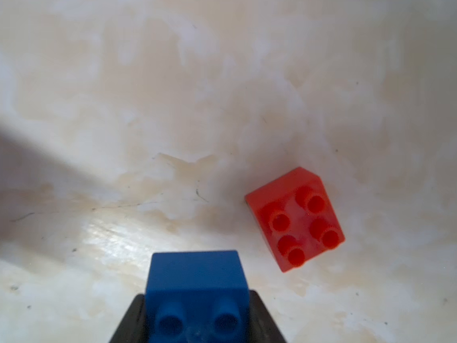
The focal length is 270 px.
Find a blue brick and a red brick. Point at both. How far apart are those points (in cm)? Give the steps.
Blue brick: pixel (197, 277), depth ≈ 8.8 cm
Red brick: pixel (295, 220), depth ≈ 11.8 cm
Gap across the image ≈ 4.4 cm
Depth gap = 11.8 - 8.8 = 3.0 cm
Distance = √(gap across the image² + depth gap²) = √(4.4² + 3.0²) = 5.3 cm
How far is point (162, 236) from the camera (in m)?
0.136
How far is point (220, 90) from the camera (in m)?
0.128
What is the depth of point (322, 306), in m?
0.145
